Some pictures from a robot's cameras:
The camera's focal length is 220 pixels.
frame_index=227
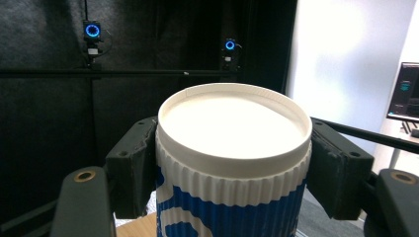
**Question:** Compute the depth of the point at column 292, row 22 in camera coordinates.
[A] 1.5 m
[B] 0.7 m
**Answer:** [A]

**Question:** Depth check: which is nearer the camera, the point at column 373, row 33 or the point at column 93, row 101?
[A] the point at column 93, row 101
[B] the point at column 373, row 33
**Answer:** [A]

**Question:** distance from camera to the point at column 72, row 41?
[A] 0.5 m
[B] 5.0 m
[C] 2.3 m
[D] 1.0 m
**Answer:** [D]

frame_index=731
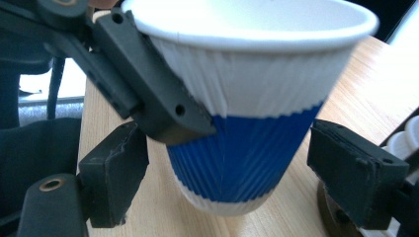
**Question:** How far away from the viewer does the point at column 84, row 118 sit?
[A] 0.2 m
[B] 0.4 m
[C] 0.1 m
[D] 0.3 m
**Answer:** [A]

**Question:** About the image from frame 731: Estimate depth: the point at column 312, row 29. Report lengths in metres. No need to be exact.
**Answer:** 0.1 m

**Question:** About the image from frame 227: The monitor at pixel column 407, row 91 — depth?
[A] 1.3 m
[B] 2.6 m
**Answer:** [A]

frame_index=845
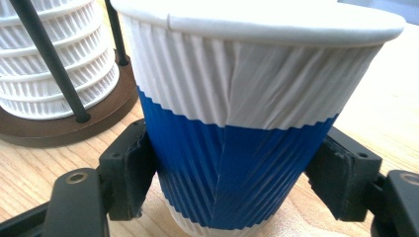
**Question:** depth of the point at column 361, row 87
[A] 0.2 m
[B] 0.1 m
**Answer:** [A]

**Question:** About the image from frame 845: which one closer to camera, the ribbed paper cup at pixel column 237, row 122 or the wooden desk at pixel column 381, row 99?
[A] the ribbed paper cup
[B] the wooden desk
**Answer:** [A]

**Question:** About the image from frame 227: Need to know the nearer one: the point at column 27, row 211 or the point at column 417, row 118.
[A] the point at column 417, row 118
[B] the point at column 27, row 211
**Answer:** [B]

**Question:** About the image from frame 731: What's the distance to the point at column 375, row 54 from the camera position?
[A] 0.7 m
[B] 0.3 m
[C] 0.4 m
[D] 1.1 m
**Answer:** [C]

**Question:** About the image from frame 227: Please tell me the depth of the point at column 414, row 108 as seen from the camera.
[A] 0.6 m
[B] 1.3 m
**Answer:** [B]

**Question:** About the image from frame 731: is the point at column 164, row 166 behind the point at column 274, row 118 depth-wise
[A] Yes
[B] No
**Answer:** [A]

